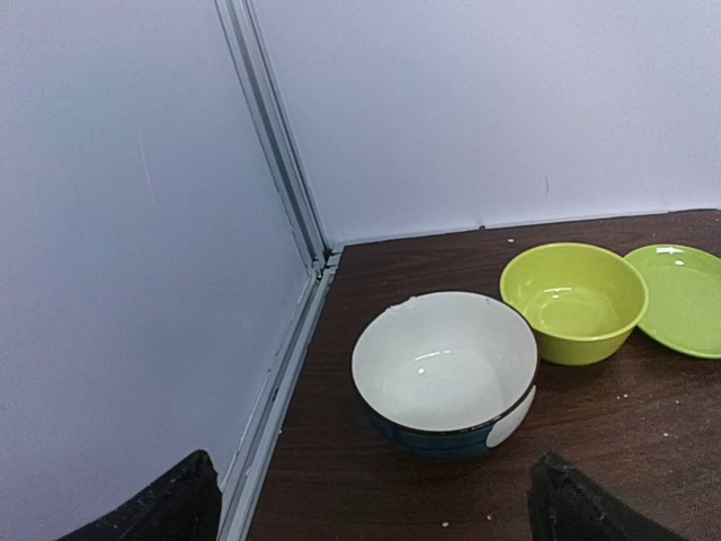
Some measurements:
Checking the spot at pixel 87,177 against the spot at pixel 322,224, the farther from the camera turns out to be the spot at pixel 322,224.
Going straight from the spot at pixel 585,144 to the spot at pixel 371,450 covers 0.41 m.
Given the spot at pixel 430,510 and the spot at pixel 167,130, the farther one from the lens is the spot at pixel 167,130.
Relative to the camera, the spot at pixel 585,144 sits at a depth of 0.39 m.
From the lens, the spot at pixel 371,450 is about 0.24 m away.
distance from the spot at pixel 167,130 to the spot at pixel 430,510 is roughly 0.34 m
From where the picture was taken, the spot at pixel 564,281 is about 0.30 m away.
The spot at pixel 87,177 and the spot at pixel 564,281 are 0.37 m apart.
